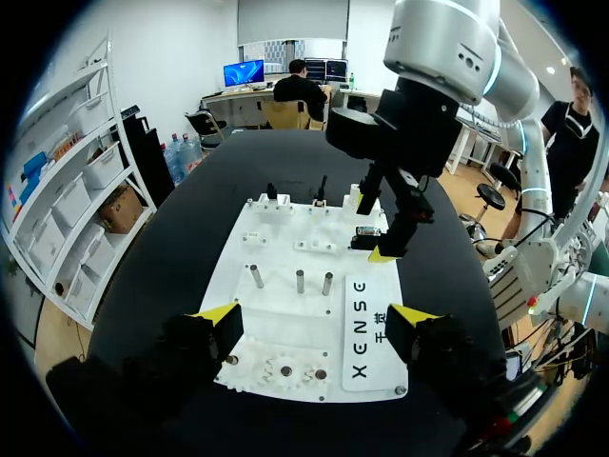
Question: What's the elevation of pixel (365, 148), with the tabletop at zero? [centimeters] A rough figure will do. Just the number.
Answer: 17

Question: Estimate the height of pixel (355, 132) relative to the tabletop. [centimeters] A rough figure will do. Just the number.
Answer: 18

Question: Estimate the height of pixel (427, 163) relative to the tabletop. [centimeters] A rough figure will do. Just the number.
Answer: 17

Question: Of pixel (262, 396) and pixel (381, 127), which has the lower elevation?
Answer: pixel (262, 396)

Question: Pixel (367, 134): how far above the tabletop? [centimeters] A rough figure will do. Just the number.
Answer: 18

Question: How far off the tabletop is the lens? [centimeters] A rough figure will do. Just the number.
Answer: 23

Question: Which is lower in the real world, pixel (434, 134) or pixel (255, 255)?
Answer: pixel (255, 255)

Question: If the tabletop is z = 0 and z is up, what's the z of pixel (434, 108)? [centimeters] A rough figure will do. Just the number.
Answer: 22

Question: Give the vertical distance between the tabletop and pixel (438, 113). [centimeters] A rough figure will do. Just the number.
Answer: 21

